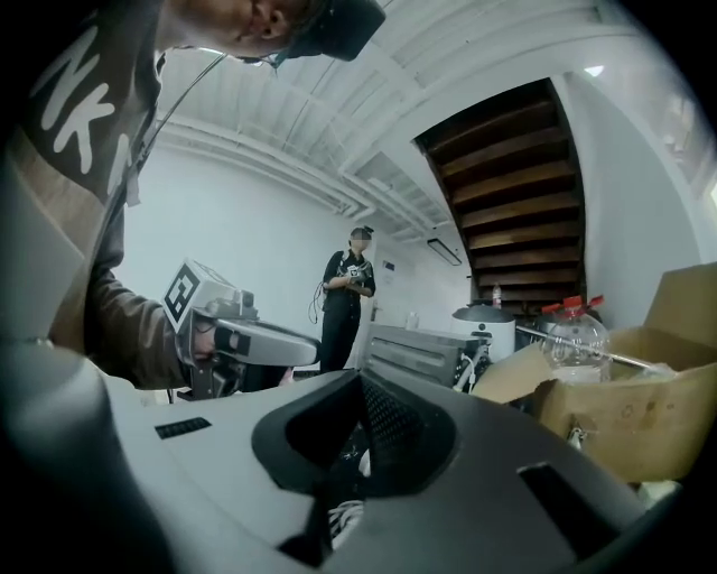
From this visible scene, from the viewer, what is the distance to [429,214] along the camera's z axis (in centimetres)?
241.5

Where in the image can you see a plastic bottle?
(577, 335)

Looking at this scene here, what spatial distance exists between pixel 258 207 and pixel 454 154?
6.974ft

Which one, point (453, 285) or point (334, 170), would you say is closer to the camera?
point (334, 170)

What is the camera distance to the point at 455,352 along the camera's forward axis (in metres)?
0.549

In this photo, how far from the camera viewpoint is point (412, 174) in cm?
155.8

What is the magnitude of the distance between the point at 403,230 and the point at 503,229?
60.01 inches

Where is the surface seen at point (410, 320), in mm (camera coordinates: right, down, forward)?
(255, 180, 830)

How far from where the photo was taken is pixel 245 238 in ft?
5.317

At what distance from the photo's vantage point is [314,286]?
2.059 metres

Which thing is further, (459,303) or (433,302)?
(459,303)

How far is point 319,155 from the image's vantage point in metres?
1.683

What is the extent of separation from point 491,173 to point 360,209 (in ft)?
5.268

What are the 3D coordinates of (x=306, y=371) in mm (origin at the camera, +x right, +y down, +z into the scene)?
(-658, 1064, 1888)

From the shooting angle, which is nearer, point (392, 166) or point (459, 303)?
point (392, 166)

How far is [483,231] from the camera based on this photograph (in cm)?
158.7

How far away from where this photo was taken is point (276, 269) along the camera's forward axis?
181.0 centimetres

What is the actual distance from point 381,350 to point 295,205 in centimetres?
198.1
